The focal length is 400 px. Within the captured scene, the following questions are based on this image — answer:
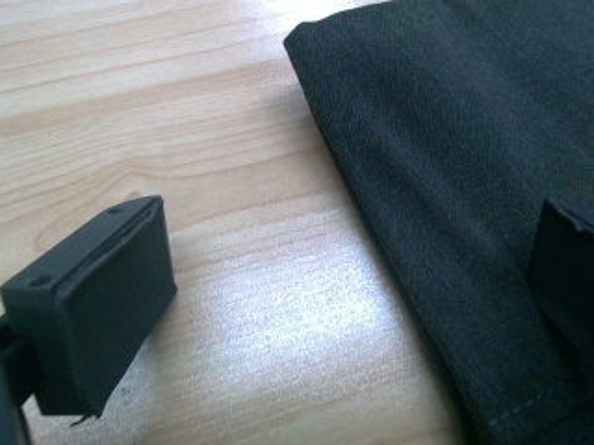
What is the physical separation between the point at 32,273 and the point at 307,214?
0.208ft

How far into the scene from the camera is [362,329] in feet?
0.32

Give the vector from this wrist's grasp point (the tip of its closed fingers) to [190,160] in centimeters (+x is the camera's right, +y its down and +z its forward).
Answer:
(-4.8, -2.4, 0.5)

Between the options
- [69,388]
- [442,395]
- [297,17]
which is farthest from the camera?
[297,17]

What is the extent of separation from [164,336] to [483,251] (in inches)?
3.07

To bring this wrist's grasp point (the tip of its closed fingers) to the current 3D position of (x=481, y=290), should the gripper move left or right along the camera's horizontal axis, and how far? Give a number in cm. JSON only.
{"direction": "right", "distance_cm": 2.4}

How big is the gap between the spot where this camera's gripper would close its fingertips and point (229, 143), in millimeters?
48

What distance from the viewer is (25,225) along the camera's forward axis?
110 millimetres

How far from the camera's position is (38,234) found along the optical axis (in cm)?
10.8

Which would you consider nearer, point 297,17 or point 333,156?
point 333,156

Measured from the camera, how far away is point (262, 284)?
0.10 m

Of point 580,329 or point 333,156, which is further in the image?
point 333,156

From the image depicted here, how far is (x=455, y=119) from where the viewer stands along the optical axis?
0.338 feet

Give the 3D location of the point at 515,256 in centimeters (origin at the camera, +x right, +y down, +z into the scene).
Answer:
(5.1, 0.8, 9.1)

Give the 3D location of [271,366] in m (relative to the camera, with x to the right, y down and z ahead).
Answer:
(-0.006, 0.033, 0.093)

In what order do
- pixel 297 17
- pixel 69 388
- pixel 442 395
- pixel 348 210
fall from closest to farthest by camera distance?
pixel 69 388 → pixel 442 395 → pixel 348 210 → pixel 297 17

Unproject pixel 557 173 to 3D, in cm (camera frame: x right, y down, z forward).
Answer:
(6.7, -1.3, 9.8)

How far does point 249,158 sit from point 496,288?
7.3cm

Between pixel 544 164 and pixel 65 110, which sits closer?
pixel 544 164

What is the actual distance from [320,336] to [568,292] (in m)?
0.05

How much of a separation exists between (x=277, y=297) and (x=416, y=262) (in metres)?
0.04

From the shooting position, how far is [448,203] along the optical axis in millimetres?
96

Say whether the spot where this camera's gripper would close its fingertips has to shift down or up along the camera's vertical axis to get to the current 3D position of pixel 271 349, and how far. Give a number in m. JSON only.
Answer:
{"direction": "down", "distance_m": 0.023}

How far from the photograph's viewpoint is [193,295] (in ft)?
0.33

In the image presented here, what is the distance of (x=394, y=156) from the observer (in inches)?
3.98

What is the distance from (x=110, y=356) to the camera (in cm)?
7.1

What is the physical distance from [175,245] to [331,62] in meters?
0.07
